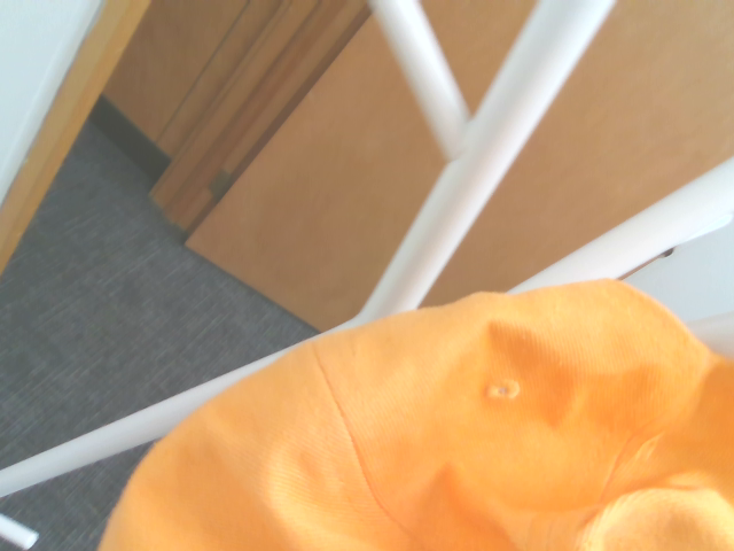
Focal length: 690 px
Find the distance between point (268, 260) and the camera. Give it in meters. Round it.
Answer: ~1.88 m
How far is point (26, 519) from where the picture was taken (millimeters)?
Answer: ~1310 mm
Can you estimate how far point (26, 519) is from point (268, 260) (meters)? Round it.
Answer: ~0.84 m
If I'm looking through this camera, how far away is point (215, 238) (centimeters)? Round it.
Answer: ~187 cm
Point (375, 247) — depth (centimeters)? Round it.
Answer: ~178 cm
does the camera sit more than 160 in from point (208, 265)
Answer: No
